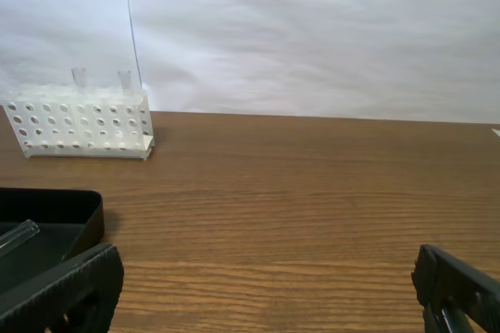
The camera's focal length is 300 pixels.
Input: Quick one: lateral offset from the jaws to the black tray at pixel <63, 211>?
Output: 8.8 in left
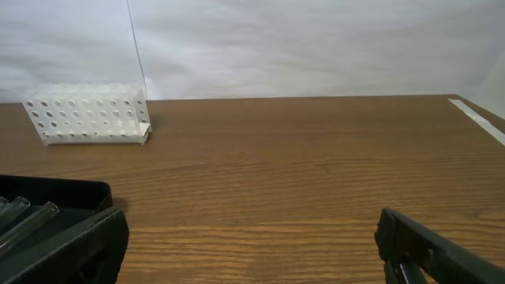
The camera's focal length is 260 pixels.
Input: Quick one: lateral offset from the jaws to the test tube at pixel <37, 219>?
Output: 10.3 in left
